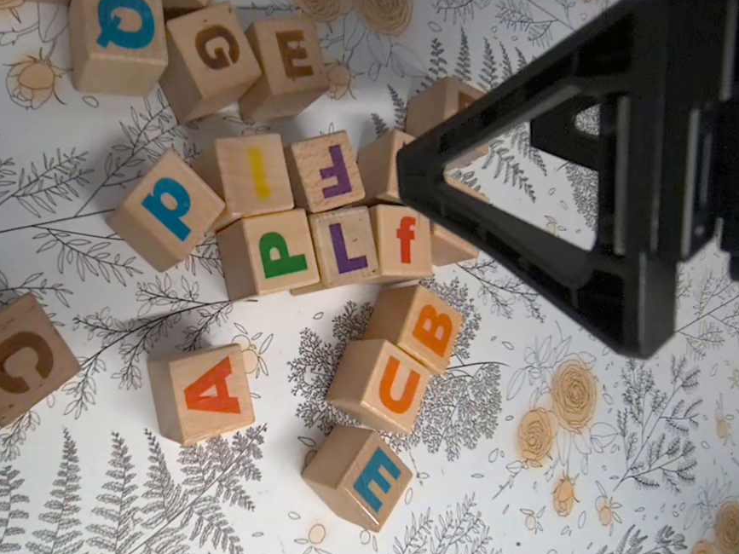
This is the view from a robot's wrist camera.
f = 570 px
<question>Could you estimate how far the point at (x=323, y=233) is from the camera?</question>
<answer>23.9 cm</answer>
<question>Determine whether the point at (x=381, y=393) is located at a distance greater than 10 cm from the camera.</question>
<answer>yes</answer>
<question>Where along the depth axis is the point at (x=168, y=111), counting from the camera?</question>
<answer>23.5 cm</answer>
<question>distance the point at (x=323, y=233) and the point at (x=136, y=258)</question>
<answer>7.7 cm</answer>
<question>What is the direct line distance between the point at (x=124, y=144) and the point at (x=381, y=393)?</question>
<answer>14.4 cm</answer>
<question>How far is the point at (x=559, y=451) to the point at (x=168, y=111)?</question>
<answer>27.7 cm</answer>
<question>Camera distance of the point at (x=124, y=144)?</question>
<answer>22.2 cm</answer>
